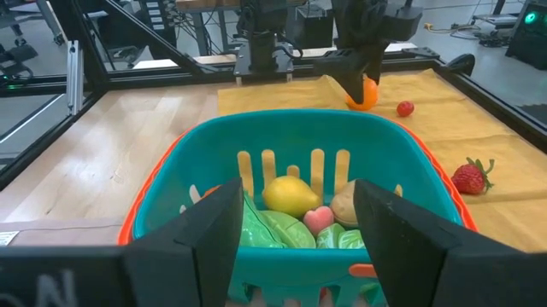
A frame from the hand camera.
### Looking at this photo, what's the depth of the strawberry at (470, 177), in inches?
around 11.9 inches

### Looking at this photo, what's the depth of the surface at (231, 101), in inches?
around 20.4 inches

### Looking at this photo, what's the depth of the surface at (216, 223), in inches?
around 2.9 inches

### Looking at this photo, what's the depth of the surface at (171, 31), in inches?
around 69.3 inches

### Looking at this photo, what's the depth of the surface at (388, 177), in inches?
around 10.5 inches

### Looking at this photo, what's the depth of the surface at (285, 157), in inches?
around 11.6 inches

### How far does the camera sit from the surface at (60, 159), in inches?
around 15.9 inches

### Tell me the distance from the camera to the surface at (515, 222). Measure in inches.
around 10.8 inches

